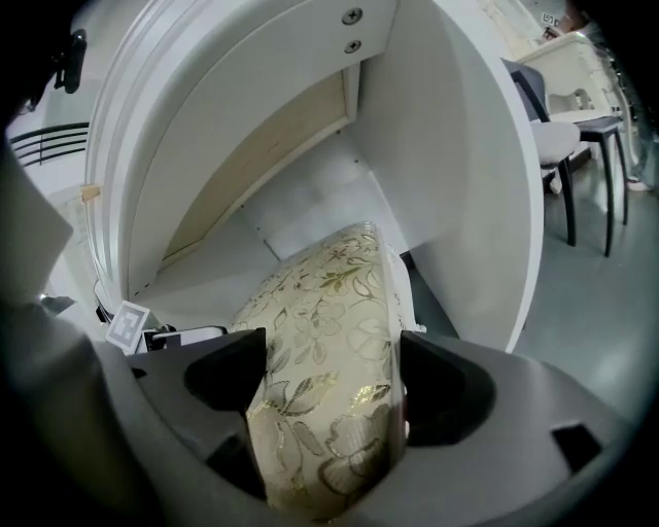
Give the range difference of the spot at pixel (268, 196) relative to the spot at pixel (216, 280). Approximately 6.4 inches.
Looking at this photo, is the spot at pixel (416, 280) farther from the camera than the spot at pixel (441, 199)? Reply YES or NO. YES
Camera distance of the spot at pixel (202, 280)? 16.2 inches, roughly.
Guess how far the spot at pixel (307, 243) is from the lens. 28.5 inches.
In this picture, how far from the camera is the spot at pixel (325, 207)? 24.9 inches or so.
